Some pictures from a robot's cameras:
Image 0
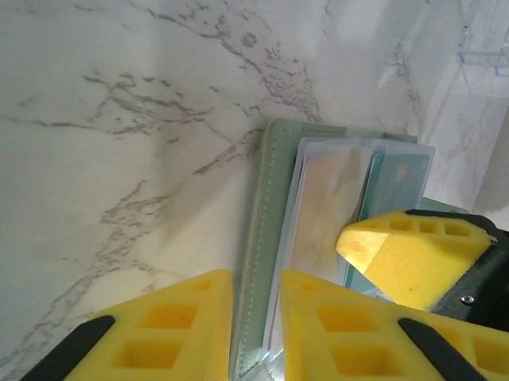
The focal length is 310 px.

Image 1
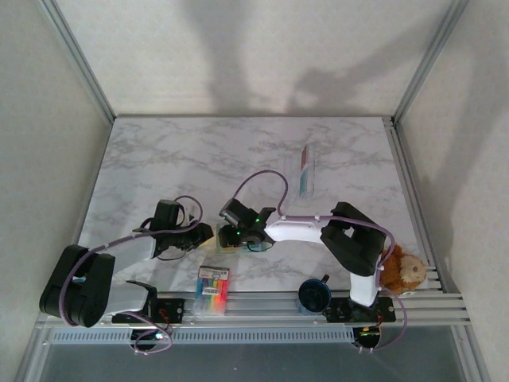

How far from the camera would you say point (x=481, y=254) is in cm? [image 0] Around 12.9 cm.
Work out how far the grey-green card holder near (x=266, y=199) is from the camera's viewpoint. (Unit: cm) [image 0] 11.2 cm.
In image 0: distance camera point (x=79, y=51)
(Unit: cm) 6.0 cm.
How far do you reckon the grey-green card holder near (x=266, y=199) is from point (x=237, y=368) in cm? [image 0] Close to 7.2 cm.
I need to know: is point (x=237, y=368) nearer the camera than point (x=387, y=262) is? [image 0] Yes
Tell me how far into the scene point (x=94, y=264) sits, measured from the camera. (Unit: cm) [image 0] It's about 7.4 cm away.
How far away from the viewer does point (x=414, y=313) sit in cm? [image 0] Roughly 6.5 cm.
